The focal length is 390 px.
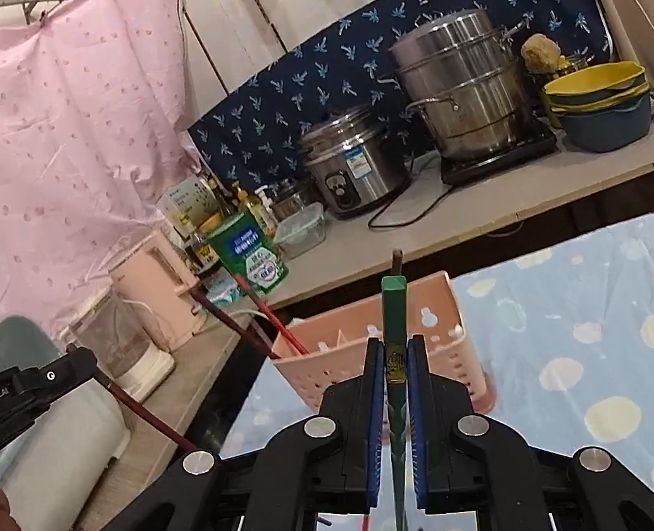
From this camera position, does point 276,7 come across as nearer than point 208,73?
Yes

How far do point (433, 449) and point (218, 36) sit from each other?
5.064 feet

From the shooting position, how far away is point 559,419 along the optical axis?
295mm

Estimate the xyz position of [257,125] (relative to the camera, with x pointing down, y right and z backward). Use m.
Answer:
(-0.481, -0.253, -1.300)

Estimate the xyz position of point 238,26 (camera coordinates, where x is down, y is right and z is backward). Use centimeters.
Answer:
(-85.2, -35.9, -121.8)

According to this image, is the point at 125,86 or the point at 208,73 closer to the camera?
the point at 125,86

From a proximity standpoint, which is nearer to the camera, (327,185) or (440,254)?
(440,254)

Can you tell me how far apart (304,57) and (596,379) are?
1172 mm

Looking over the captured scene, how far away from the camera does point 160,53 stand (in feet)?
3.884

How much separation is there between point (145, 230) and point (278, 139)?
543 mm

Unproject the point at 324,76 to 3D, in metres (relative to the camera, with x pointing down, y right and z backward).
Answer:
(-0.591, -0.026, -1.140)

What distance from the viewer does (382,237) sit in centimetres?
84.0

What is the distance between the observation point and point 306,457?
6.8 cm

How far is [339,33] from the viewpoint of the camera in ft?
3.448

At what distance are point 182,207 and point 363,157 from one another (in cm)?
67.1

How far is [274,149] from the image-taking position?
1.338 meters

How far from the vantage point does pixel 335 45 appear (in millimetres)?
1074

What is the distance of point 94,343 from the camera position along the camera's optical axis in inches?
31.92

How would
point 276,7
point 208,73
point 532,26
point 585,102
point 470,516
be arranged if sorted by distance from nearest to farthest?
point 470,516
point 585,102
point 532,26
point 276,7
point 208,73

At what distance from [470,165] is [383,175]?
25.5 cm

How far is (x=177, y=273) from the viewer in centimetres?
84.6

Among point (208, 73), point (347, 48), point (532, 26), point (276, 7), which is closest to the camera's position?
point (532, 26)

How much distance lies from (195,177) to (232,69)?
424 mm
